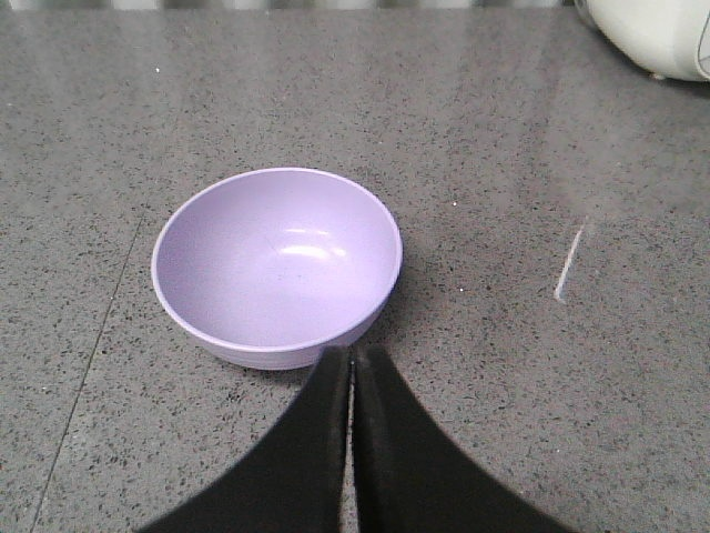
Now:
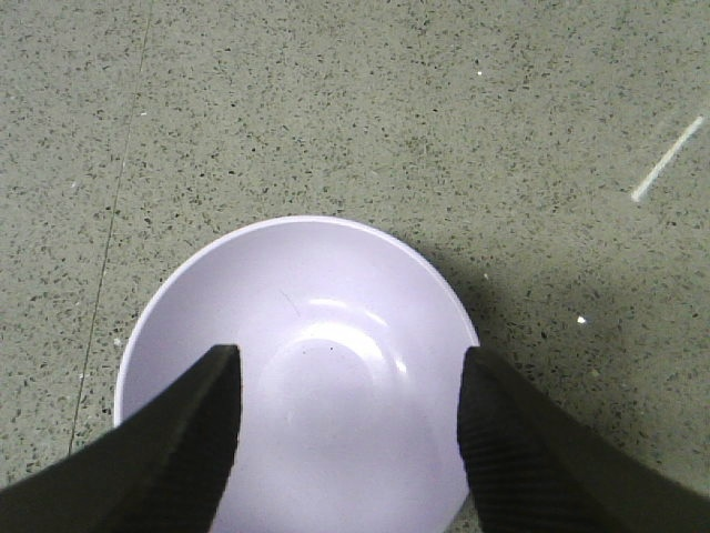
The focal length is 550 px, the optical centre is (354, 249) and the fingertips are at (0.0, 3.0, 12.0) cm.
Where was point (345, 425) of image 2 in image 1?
[299, 297]
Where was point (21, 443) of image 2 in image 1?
[59, 339]
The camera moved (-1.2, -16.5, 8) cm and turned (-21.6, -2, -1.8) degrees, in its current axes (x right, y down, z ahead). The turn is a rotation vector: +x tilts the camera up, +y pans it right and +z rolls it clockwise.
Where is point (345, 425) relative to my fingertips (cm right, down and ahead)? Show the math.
Match in image 1: (299, 297)
Lens distortion: small
Corrected for the turn = (299, 297) rotated by (21.6, 2, 1.8) degrees = (319, 84)
Parallax in y = 84 − 425 = -341 px
Pixels from centre = 84 − 249 = -165 px
Depth = (focal length × move down − pixels from centre × move ahead) / parallax = (550 × (-16.5) − (-165) × 8) / (-341) = (-9075 − (-1320)) / (-341) = -7755 / (-341) = 22.7 cm
Right of the camera = (x − centre x) × depth / focal length = (345 − 354) × 22.7 / 550 = -0.4 cm
Down from the camera = (y − centre y) × depth / focal length = (425 − 249) × 22.7 / 550 = 7.3 cm
Offset = (right, down, depth) − fingertips = (-0.4, 7.3, 22.7) − (0.0, 3.0, 12.0) = (-0.4, 4.3, 10.7) cm
Between the fingers? no
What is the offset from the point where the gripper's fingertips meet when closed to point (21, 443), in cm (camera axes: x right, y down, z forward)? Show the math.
Match in image 1: (59, 339)
Lens distortion: small
Corrected for the turn = (59, 339) rotated by (21.6, 2, 1.8) degrees = (80, 120)
Parallax in y = 120 − 443 = -323 px
Pixels from centre = 120 − 249 = -129 px
Depth = (focal length × move down − pixels from centre × move ahead) / parallax = (550 × (-16.5) − (-129) × 8) / (-323) = (-9075 − (-1032)) / (-323) = -8043 / (-323) = 24.9 cm
Right of the camera ≈ -14.9 cm
Down from the camera ≈ 8.7 cm
Offset = (right, down, depth) − fingertips = (-14.9, 8.7, 24.9) − (0.0, 3.0, 12.0) = (-14.9, 5.7, 12.9) cm
Between the fingers? no
